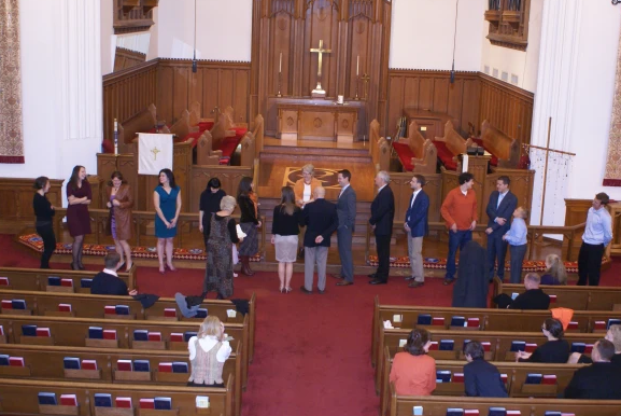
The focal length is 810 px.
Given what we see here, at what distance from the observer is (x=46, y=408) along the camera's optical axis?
622 cm

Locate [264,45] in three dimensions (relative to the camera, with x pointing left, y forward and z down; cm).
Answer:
(107, 1880, -376)

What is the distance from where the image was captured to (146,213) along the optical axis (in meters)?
11.5

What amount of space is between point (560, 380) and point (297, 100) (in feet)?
38.2

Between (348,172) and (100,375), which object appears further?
(348,172)

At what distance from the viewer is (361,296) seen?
10405 mm

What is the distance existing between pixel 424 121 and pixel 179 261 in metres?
8.46

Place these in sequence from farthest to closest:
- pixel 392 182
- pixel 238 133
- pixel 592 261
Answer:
pixel 238 133
pixel 392 182
pixel 592 261

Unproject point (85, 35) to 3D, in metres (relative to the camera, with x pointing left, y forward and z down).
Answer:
(3.44, 12.54, -2.65)

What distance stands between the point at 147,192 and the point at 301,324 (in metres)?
4.62

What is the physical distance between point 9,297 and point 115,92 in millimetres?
6768

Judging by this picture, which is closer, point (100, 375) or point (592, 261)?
point (100, 375)

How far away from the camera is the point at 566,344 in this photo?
6814 millimetres

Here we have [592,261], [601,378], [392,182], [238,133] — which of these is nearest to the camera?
[601,378]

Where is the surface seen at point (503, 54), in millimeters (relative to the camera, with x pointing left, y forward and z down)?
(-3961, 16455, -3155)

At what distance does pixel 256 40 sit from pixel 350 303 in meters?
10.2

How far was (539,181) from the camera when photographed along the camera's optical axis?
1305 centimetres

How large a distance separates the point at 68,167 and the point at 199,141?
2.04m

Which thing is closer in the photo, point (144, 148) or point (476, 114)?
point (144, 148)

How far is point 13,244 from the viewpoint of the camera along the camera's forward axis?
40.6ft

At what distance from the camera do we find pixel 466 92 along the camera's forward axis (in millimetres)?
19069

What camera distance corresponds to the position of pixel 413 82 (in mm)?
19136

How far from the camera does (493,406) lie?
19.7 feet
